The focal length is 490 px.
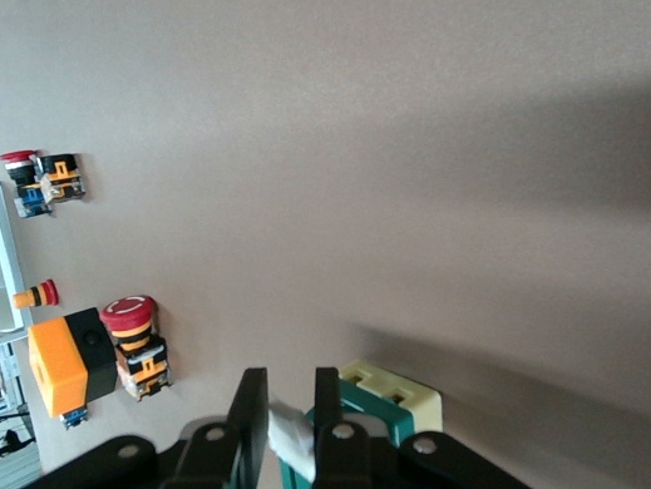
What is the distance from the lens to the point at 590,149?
0.122m

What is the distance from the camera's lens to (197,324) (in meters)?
0.327

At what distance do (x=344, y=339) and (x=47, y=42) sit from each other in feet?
1.370

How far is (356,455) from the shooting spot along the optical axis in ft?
0.361

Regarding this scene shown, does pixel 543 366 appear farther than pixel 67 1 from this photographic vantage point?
No

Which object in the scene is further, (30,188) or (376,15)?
(30,188)

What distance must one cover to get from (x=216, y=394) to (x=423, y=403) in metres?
0.195

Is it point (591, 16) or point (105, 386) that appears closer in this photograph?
point (591, 16)

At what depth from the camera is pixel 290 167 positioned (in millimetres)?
213

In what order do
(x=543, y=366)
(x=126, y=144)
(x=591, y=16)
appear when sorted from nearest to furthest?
(x=591, y=16) < (x=543, y=366) < (x=126, y=144)

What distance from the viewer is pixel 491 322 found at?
0.156m

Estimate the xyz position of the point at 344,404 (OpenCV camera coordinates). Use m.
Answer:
(0.007, 0.059, 0.181)

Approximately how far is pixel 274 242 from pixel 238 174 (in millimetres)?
40

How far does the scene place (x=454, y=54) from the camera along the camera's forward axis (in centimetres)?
14.2

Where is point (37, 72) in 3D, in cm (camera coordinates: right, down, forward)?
(-29.6, -17.7, 48.6)

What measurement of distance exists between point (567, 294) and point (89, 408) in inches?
26.75

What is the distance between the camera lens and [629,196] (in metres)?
0.118

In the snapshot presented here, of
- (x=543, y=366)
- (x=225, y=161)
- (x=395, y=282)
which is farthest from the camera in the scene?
(x=225, y=161)

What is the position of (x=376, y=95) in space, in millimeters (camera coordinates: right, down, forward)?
(18, -52, 168)

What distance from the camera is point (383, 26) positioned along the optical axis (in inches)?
6.27

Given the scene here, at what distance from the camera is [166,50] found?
273 millimetres

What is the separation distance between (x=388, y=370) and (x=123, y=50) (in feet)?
0.884

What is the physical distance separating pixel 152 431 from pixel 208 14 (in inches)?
15.27
